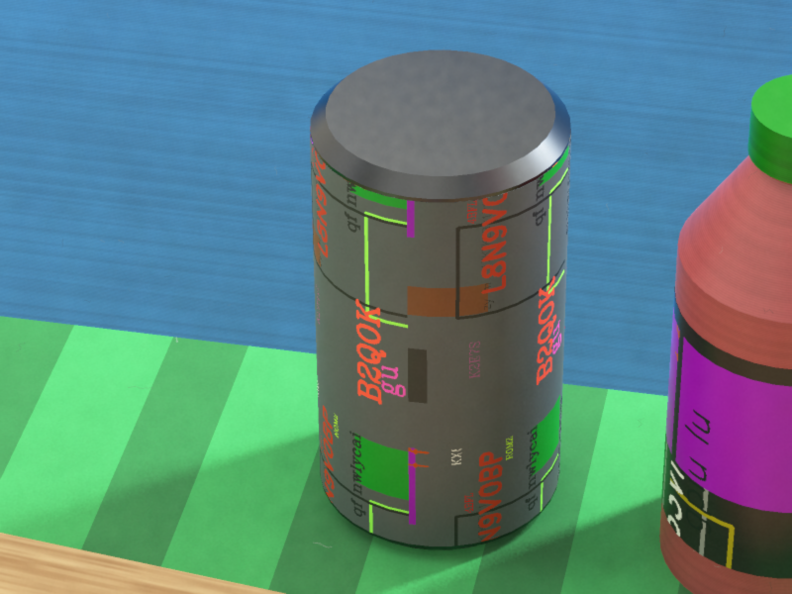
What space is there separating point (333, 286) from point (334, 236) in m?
0.017

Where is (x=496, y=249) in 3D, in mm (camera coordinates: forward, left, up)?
(721, -25, 12)

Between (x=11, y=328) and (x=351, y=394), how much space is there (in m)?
0.148

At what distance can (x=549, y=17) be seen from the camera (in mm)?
1070

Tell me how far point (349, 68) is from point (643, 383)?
0.587 feet

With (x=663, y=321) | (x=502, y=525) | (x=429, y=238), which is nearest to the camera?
(x=429, y=238)

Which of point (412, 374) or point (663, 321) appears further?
point (663, 321)

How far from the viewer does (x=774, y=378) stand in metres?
0.712

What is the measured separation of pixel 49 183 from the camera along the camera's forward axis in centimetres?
116.3

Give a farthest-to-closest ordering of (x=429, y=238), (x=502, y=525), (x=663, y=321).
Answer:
1. (x=663, y=321)
2. (x=502, y=525)
3. (x=429, y=238)

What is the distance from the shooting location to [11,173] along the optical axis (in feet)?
3.820

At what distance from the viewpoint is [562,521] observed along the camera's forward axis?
79.2 cm

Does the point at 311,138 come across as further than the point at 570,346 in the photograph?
No

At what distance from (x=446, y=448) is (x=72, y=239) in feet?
1.478

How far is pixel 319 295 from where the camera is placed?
75.5 centimetres

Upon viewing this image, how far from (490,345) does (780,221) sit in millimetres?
84

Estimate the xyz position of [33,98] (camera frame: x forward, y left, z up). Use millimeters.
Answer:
(1140, 142, 78)

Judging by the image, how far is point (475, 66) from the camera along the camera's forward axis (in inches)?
29.48

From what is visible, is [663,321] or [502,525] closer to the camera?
[502,525]

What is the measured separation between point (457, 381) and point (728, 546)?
8.2cm

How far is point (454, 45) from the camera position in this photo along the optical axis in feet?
3.562

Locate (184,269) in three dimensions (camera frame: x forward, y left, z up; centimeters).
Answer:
(117.6, 8.5, 1.1)

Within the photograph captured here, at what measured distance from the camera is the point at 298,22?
1094 millimetres
